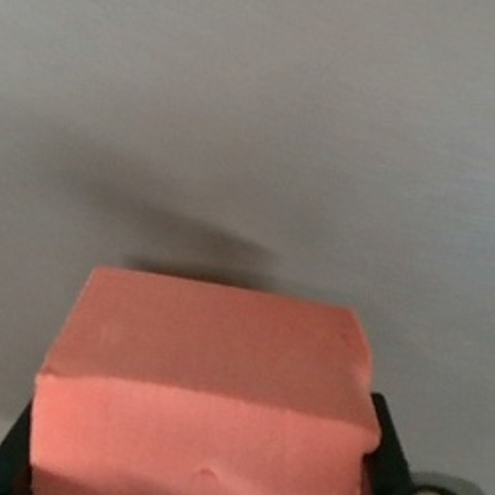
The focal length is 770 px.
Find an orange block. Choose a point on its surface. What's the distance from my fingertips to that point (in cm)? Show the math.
Where the fingertips would meet: pixel (206, 458), depth ≈ 16.4 cm
Orange block: pixel (205, 432), depth ≈ 12.5 cm
Forward = object depth - fingertip depth = 12.5 - 16.4 = -3.9 cm
Right of the fingertips ≈ 0.2 cm
Down from the fingertips ≈ -1.9 cm
Total distance = √(forward² + right² + down²) = √((-3.9)² + 0.2² + (-1.9)²) = 4.3 cm
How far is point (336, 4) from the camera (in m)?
0.201
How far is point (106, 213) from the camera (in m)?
0.204
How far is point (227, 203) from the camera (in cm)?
20.7
